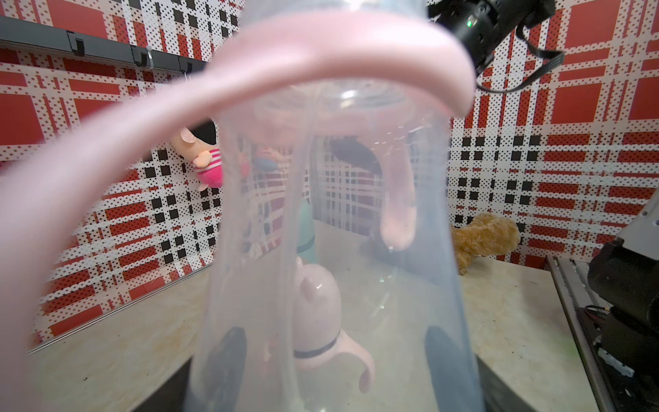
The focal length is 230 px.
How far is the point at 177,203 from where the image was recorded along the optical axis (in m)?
0.586

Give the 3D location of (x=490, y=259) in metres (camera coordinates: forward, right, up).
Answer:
(0.567, 0.387, -0.129)

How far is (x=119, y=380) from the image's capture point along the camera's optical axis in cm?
32.2

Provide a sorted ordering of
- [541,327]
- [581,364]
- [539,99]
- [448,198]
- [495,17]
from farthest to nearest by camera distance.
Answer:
[448,198] > [539,99] > [541,327] > [581,364] > [495,17]

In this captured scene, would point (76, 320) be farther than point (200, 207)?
No

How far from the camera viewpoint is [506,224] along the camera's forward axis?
46.8 centimetres

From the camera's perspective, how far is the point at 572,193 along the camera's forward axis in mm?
527

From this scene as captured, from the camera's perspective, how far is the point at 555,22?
48.3cm

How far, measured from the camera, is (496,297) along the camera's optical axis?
44.2 centimetres

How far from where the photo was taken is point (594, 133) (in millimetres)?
487

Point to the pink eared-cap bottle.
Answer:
(317, 304)

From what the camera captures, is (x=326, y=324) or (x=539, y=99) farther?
(x=539, y=99)

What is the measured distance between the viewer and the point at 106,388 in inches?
12.33

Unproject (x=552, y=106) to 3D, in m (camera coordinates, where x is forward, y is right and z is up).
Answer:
(0.513, 0.488, 0.201)

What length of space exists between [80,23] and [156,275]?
0.486 metres

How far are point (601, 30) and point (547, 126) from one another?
174 mm

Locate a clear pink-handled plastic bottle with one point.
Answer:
(327, 231)

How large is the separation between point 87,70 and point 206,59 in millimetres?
234

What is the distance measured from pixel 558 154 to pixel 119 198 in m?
0.969
